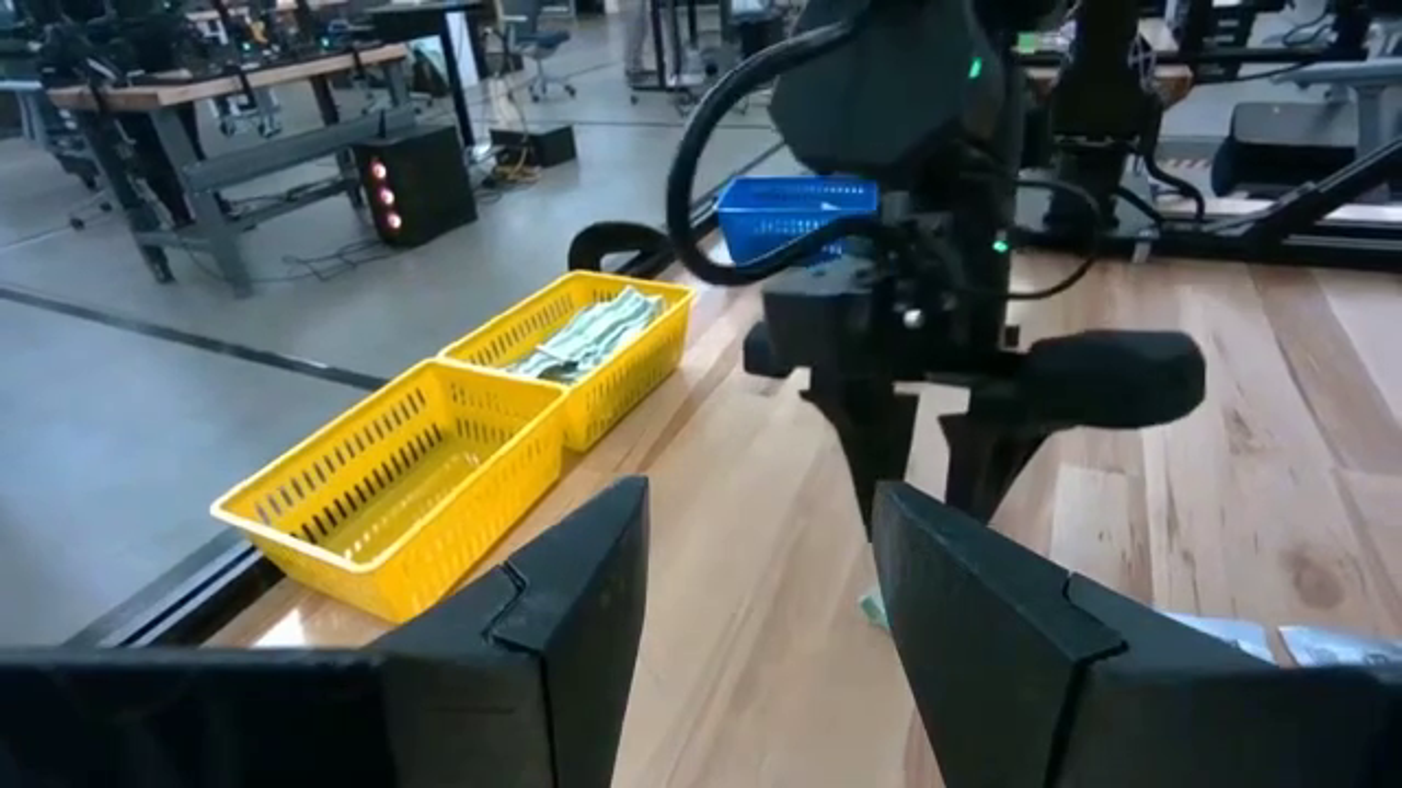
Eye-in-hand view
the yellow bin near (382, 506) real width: 16 cm
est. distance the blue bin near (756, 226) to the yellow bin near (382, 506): 42 cm
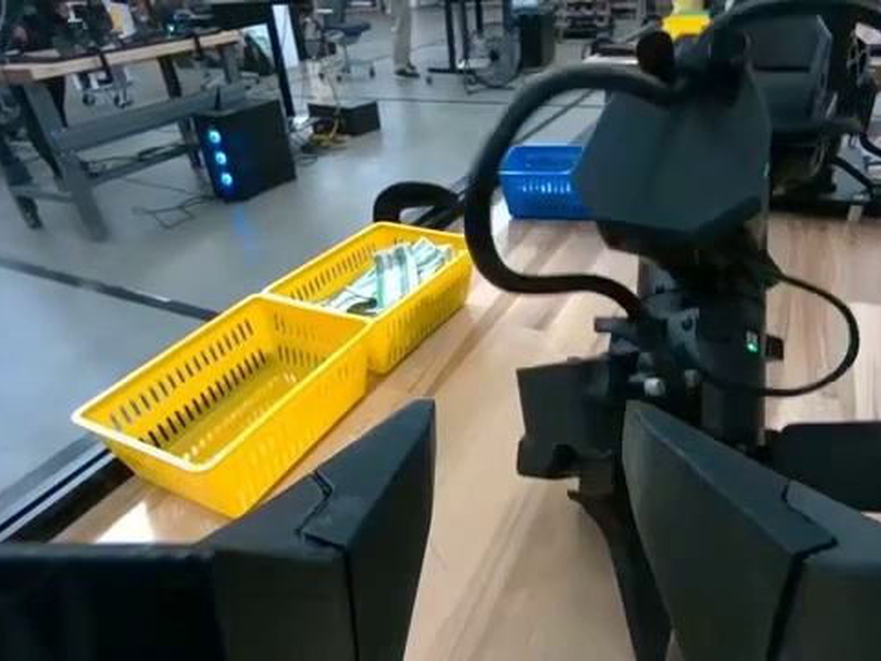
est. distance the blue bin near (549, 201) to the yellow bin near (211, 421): 43 cm
